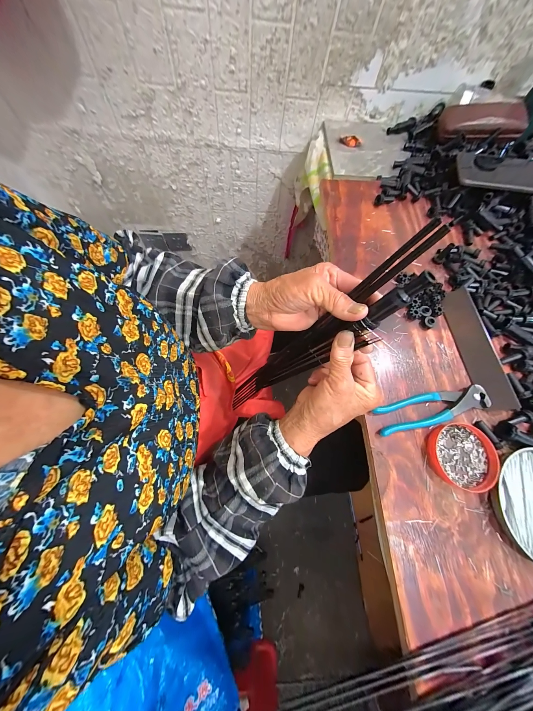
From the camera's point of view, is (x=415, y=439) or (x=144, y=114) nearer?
(x=415, y=439)

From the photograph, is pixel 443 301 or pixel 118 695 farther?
pixel 118 695

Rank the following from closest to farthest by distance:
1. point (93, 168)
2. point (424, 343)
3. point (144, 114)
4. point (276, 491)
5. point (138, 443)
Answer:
point (138, 443), point (276, 491), point (424, 343), point (144, 114), point (93, 168)

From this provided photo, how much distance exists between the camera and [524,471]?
286mm

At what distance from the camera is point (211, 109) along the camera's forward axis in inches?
21.08

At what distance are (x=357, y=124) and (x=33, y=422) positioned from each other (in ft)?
2.763

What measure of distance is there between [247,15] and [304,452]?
0.749m

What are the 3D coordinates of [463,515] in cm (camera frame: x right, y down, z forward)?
(24.4, 19.9, 27.8)

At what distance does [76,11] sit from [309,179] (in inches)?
19.82

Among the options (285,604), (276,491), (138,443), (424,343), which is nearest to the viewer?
(138,443)

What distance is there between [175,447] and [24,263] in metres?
0.190

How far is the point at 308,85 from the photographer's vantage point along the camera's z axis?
1.650ft

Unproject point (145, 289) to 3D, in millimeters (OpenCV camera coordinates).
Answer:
(-141, -77, 262)

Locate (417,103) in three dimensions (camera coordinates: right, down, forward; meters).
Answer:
(0.364, -0.606, 0.540)

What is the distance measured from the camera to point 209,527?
0.777 feet

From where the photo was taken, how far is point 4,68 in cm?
45.6

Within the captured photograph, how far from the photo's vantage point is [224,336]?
27.5 cm

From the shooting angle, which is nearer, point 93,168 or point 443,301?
point 443,301

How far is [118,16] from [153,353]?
65.4cm

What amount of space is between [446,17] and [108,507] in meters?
0.919

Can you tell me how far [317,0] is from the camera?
0.408 meters

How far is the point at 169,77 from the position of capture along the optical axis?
0.480 metres

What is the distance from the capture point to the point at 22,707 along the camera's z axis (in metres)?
0.111
